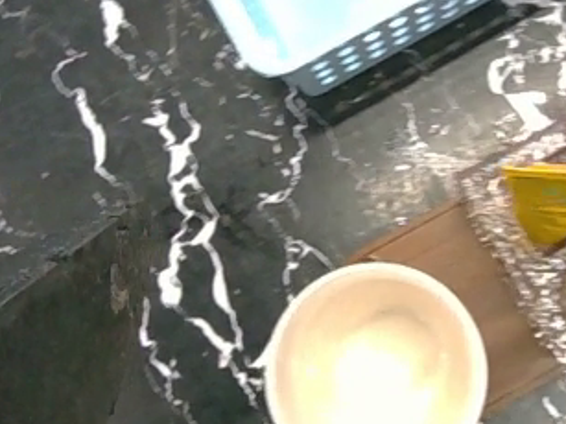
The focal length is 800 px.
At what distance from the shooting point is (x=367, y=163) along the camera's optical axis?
438mm

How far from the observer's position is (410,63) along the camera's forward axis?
439 millimetres

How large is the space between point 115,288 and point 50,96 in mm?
371

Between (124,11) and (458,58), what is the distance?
0.200m

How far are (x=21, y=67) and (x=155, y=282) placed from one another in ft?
0.509

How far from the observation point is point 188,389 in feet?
1.464

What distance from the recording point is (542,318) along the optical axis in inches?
12.04

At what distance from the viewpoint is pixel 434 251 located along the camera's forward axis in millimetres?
398

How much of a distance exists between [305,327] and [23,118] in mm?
255

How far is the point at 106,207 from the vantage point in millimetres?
468

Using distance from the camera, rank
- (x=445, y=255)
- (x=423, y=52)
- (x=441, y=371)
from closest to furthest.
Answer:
(x=441, y=371), (x=445, y=255), (x=423, y=52)

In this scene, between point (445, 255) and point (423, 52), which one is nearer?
point (445, 255)

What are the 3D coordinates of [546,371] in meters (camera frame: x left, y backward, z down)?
(-0.132, -0.392, 0.079)

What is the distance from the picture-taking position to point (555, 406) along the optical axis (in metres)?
0.402

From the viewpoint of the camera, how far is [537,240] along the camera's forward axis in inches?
12.24

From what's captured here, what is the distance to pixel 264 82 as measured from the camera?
45.7 cm

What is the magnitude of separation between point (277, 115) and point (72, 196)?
0.125m

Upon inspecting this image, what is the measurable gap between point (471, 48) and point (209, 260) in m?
0.187

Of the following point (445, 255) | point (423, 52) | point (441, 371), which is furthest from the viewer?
point (423, 52)

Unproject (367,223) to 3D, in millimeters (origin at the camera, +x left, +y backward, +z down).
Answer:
(-47, -435, 6)

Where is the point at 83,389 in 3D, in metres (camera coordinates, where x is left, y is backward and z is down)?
(0.029, -0.127, 0.026)
